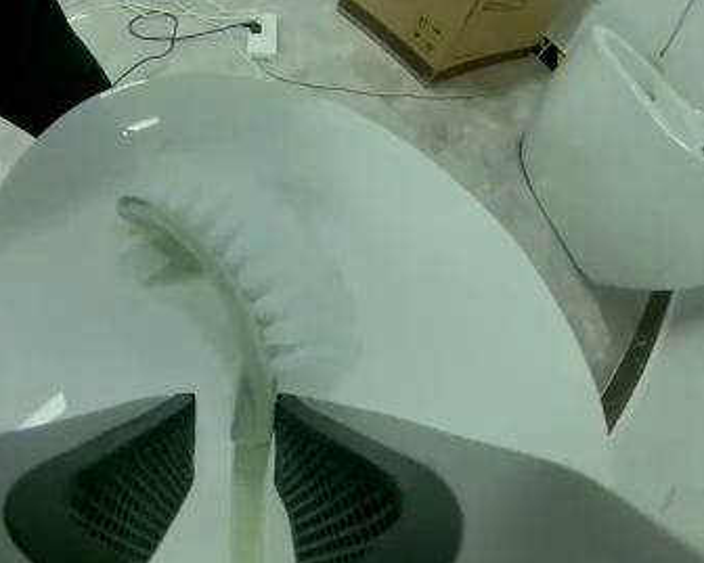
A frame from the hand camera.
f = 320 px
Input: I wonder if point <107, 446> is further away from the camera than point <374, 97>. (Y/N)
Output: N
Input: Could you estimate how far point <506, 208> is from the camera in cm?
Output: It's about 83.6 centimetres away.
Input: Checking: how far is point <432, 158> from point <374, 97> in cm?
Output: About 22.5 centimetres, straight-line.
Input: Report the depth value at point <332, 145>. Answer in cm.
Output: Its depth is about 19.4 centimetres.
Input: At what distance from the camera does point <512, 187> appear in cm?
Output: Its depth is about 86.3 centimetres.
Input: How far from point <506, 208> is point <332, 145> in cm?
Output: Close to 77.4 centimetres.
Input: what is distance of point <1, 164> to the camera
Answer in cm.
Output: Its depth is about 45.7 centimetres.
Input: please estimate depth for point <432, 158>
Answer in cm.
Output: 79.4 centimetres.
